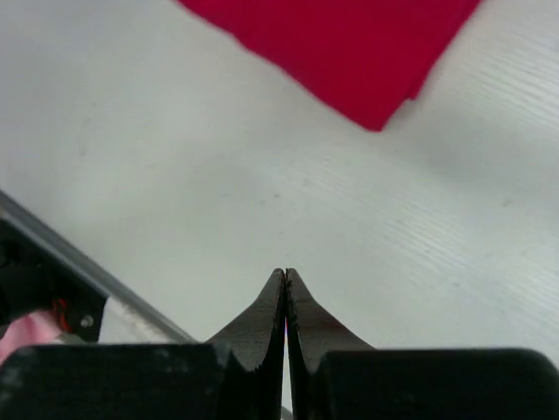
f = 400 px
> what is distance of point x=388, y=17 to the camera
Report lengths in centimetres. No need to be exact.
Depth: 25 cm.
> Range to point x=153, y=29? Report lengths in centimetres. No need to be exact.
35 cm from the camera.
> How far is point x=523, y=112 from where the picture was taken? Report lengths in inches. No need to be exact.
The camera is 9 in from point x=523, y=112.
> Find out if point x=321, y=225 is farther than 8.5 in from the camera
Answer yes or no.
yes
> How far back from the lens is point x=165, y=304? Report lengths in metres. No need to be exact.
Around 0.42 m.
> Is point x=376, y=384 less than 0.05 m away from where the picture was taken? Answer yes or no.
yes
